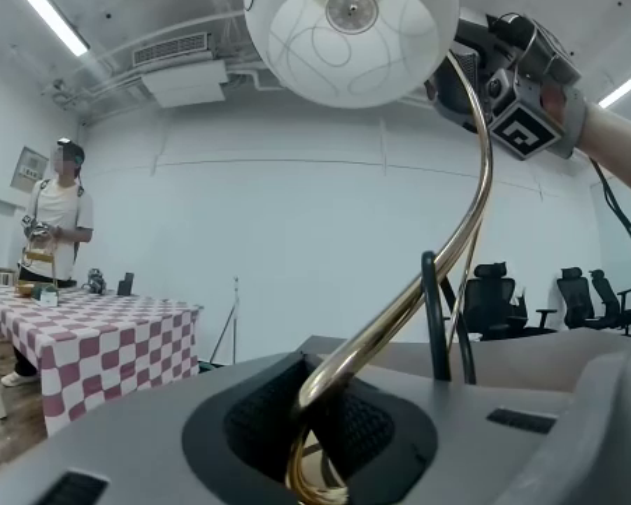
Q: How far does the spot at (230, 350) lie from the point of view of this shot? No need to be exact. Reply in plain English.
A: The z-distance from the camera to the spot at (230, 350) is 69 in.
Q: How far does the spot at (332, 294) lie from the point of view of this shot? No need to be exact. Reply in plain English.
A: The z-distance from the camera to the spot at (332, 294) is 72 in.
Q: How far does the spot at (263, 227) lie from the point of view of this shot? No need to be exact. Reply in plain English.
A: The z-distance from the camera to the spot at (263, 227) is 74 in.
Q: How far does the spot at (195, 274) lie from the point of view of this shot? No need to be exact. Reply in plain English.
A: The z-distance from the camera to the spot at (195, 274) is 71 in.
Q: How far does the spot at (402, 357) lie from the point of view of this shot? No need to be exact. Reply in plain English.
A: The z-distance from the camera to the spot at (402, 357) is 23 in.
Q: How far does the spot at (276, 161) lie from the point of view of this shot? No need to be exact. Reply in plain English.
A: The z-distance from the camera to the spot at (276, 161) is 76 in.
